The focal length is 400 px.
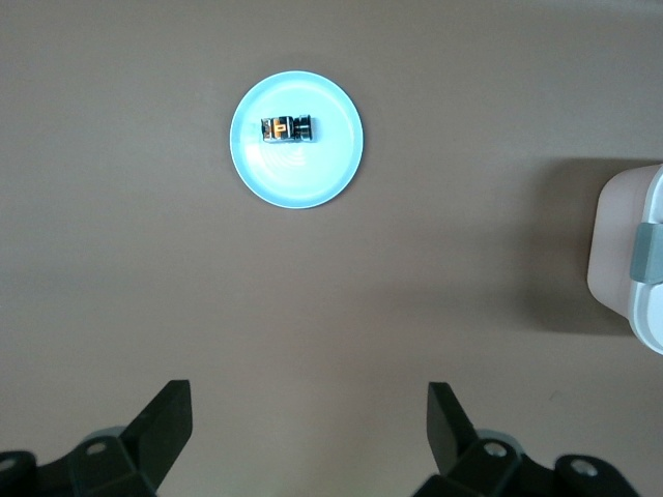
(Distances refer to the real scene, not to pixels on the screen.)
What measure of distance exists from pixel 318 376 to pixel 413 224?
27.8cm

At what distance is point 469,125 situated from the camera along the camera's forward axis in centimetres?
56.0

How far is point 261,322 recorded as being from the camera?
61.9 cm

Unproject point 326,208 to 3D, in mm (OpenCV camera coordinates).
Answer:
(-12, -65, 587)

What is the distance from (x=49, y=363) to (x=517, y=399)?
750mm

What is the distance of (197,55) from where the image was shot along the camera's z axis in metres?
0.56

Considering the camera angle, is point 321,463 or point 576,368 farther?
point 321,463

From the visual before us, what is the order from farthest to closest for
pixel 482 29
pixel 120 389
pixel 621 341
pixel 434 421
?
pixel 120 389, pixel 621 341, pixel 482 29, pixel 434 421

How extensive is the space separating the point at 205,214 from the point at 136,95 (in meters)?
0.19

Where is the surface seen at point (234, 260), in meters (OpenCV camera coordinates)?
(-0.151, 0.011, 0.605)

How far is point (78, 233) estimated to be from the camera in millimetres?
607

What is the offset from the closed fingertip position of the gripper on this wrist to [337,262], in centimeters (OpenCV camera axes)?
(1.4, -4.8, 43.5)

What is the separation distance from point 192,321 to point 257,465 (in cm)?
26.5

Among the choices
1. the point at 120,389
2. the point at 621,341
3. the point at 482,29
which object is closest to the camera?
the point at 482,29

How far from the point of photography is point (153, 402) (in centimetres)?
13.3

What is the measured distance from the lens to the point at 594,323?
0.60 meters

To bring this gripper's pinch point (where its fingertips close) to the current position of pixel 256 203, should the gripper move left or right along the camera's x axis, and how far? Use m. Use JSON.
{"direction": "left", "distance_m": 0.105}

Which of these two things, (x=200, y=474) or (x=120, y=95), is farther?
(x=200, y=474)

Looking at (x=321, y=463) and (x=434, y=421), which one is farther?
(x=321, y=463)

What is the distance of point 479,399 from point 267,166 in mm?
480

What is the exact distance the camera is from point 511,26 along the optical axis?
0.54 metres

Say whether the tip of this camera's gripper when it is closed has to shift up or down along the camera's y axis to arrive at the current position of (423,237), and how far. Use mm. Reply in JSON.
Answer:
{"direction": "up", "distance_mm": 85}

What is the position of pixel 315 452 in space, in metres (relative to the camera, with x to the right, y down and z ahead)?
(-0.032, 0.326, 0.651)

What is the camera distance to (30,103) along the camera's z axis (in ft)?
1.90

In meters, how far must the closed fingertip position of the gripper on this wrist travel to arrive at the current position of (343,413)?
0.51

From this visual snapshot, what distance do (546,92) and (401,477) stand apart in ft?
2.05

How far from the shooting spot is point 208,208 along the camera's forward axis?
59.4cm
